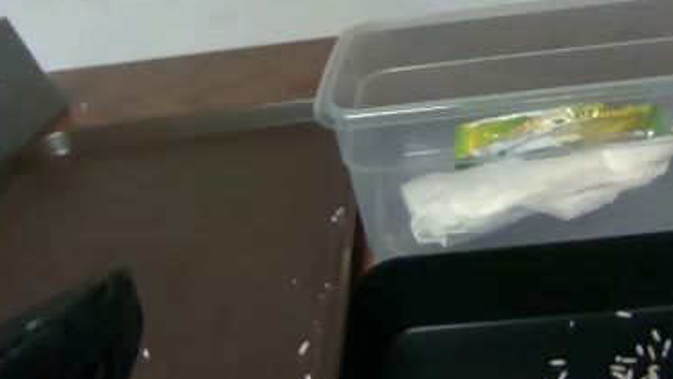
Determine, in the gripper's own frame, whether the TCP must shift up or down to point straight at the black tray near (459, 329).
down
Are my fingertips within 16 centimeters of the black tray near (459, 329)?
no
